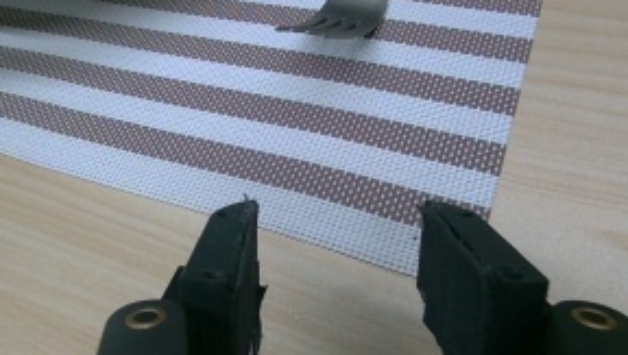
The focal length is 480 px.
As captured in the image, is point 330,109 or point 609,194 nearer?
point 609,194

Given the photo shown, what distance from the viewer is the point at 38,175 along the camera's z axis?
0.165 meters

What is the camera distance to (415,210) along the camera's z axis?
13.8cm

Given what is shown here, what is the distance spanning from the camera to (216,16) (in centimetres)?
19.6

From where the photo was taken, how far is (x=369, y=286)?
128 mm

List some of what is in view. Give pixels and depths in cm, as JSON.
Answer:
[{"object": "pale wooden table", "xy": [57, 273], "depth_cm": 14.3}, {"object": "steel fork", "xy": [349, 11], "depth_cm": 18.1}]

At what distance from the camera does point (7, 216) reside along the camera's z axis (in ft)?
0.515

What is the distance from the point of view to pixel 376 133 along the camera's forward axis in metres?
0.154

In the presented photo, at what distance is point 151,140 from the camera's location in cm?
16.6

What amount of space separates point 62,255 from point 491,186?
0.133m

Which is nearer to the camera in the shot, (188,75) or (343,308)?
(343,308)

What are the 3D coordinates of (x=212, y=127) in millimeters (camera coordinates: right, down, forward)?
(-35, -17, 165)

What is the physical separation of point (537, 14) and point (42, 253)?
18.6cm

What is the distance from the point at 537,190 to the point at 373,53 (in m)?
0.073

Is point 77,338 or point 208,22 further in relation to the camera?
point 208,22

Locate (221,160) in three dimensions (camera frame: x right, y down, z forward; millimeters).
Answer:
(-31, -6, 157)

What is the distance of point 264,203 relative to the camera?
146 millimetres

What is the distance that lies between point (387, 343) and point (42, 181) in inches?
5.06
